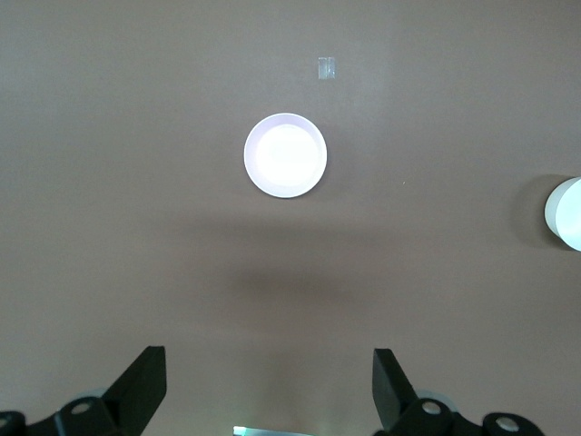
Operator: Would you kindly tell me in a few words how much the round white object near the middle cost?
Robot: Can't tell from the photo
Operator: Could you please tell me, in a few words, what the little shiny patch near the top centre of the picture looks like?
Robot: A small piece of clear tape
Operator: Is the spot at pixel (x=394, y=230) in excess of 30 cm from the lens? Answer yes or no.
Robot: Yes
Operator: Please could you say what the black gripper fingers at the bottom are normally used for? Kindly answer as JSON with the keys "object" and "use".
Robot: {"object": "black gripper fingers", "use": "grasping and holding objects"}
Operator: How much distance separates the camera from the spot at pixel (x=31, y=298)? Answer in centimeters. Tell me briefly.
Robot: Looks like 60.8 cm.
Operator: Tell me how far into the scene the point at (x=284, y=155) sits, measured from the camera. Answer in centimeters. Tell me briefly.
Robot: Roughly 54.0 cm from the viewpoint.
